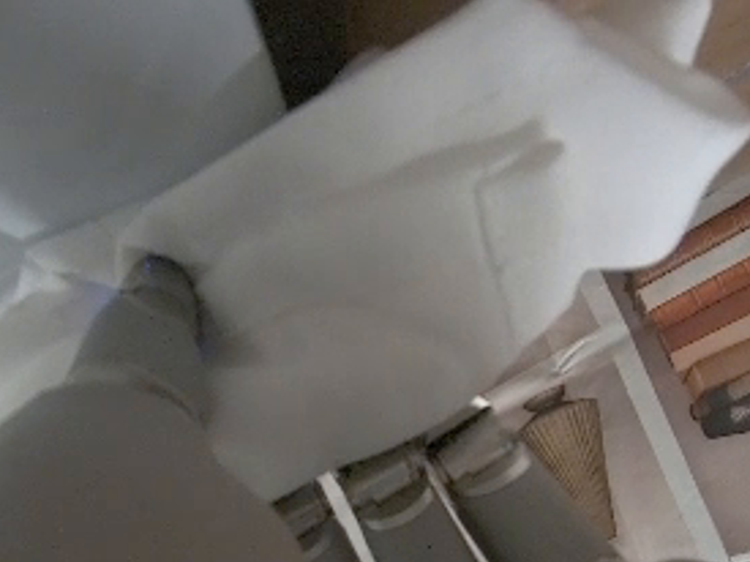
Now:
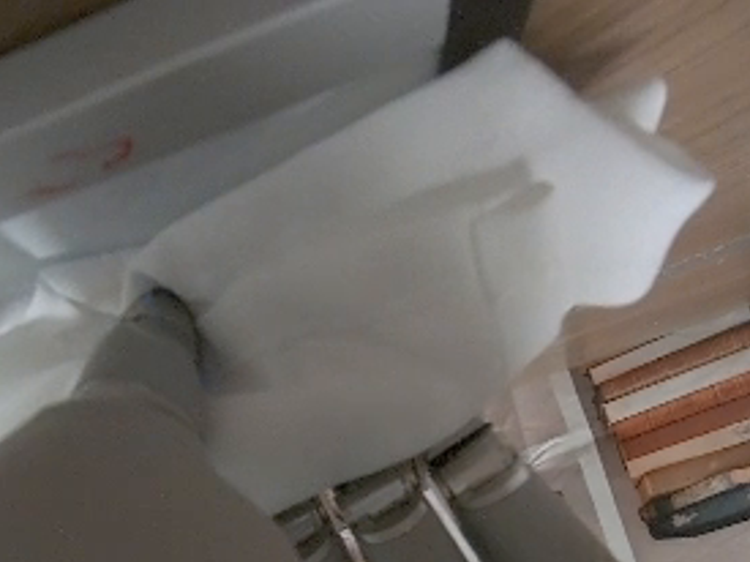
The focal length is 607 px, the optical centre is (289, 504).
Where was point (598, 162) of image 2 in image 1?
moved
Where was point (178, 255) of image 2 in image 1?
moved
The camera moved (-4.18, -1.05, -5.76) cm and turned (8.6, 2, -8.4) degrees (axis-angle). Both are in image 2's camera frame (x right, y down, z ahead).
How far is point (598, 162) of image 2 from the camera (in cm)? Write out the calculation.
Match in image 1: it moved, so can't triangulate
Depth ≈ 10.8 cm
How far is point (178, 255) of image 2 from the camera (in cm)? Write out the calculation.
Match in image 1: it moved, so can't triangulate
Depth ≈ 10.7 cm
